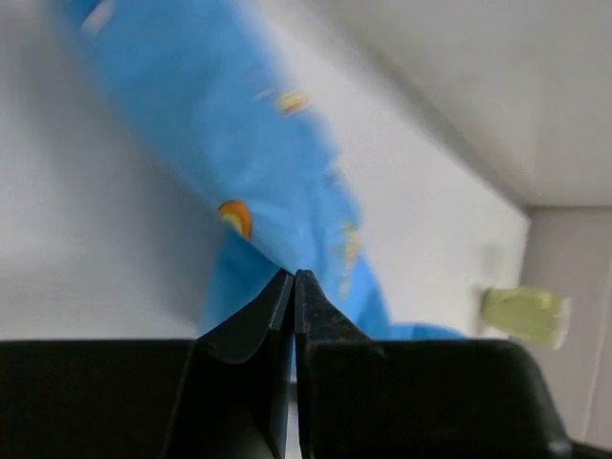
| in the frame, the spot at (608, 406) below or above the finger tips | below |
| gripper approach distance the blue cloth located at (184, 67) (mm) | 108 |
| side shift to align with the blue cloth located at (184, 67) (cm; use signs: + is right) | -5.9 |
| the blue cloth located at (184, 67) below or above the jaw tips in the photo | above |
